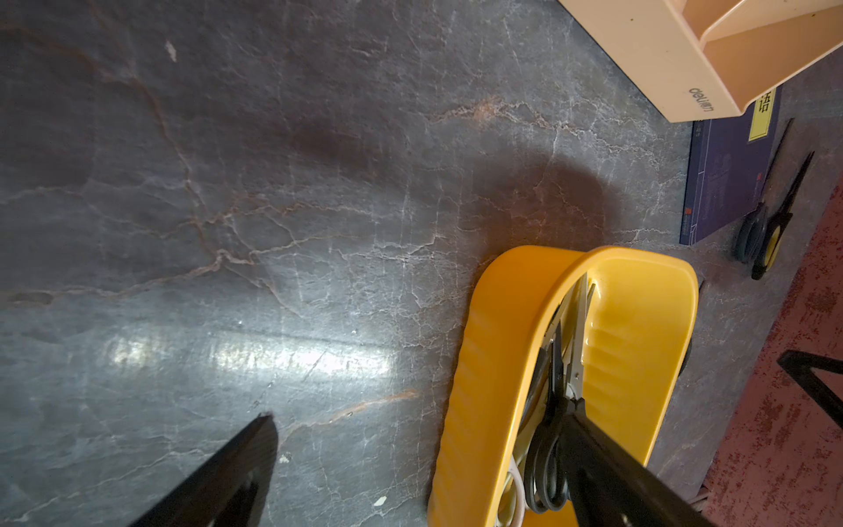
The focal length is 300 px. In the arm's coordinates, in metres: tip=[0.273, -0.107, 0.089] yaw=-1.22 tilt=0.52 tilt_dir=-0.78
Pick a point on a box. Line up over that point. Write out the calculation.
Box: pixel (483, 364)
Going straight down, the gripper lands at: (353, 325)
Error right in the image ≈ 0.062 m
Error up in the image ≈ -0.022 m
Image right, in the arm's axes = (cos(yaw), sin(yaw)) = (cos(-1.22), sin(-1.22)) = (0.344, -0.939)
Image up, in the arm's axes = (-sin(yaw), cos(yaw)) = (0.939, 0.344)
Move = error right × image right + error up × image up = 0.062 × (0.344, -0.939) + (-0.022) × (0.939, 0.344) = (0.001, -0.066) m
Target = tip + move = (0.273, -0.107) + (0.001, -0.066) = (0.274, -0.173) m
Length of the move = √(0.001² + (-0.066)²) = 0.066 m
Lined up already (within 0.02 m)? 0.066 ≥ 0.02, so no
